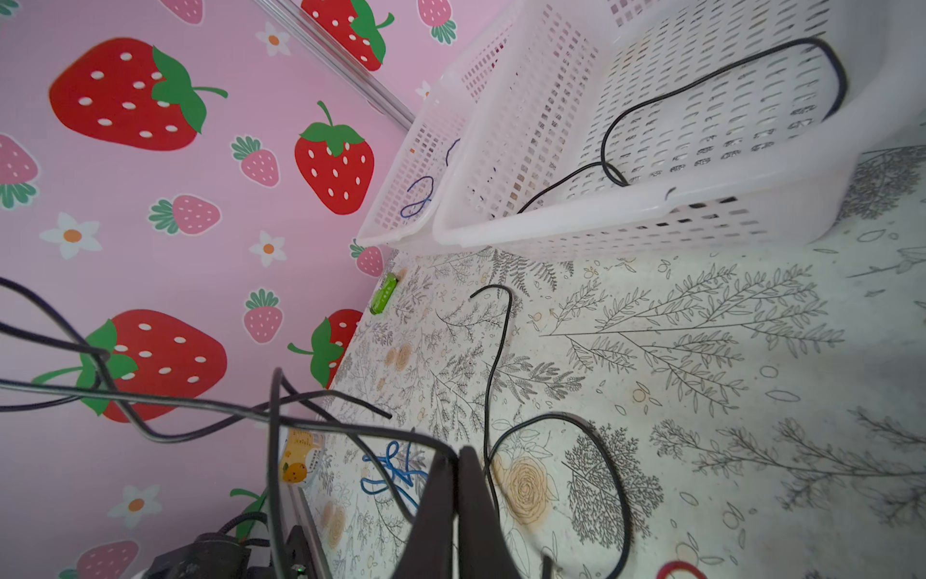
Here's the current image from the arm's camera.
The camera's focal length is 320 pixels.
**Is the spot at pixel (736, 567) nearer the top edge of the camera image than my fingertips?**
No.

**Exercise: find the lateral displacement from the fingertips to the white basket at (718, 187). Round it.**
Probably 9 centimeters right.

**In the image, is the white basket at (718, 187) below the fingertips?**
No.

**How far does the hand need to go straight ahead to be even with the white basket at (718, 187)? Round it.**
That'd be 5 centimeters.

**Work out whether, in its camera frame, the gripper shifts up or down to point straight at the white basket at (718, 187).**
Up.

